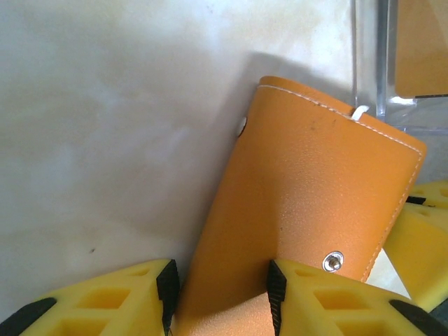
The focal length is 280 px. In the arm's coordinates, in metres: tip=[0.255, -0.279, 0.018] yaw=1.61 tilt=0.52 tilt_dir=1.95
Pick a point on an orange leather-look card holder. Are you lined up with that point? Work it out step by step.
Orange leather-look card holder: at (309, 196)
Where the gripper would land: (221, 270)
Error right in the picture ~ 0.026 m
Error up in the picture ~ 0.026 m
Picture right, in the arm's axes = (cos(yaw), sin(yaw)) = (cos(1.61), sin(1.61)) = (-0.039, 0.999)
Picture up, in the arm's axes = (-sin(yaw), cos(yaw)) = (-0.999, -0.039)
Move = error right * picture right + error up * picture up = 0.026 * (-0.039, 0.999) + 0.026 * (-0.999, -0.039) = (-0.027, 0.025) m
Goal = tip + move = (0.255, -0.279) + (-0.027, 0.025) = (0.228, -0.254) m
Length of the move = sqrt((-0.027)**2 + 0.025**2) = 0.037 m
Lined up (within 0.02 m)? 0.037 >= 0.02, so no
